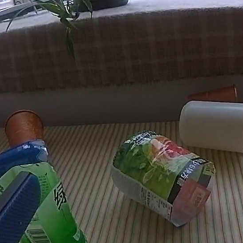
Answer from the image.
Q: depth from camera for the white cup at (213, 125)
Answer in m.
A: 0.370
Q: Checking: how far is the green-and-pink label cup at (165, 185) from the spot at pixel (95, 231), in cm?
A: 10.8
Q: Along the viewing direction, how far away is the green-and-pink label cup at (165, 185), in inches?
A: 10.4
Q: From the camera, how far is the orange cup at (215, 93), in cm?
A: 43.6
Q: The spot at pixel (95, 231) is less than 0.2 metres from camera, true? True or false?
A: false
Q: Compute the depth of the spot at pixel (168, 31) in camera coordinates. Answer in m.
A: 0.463
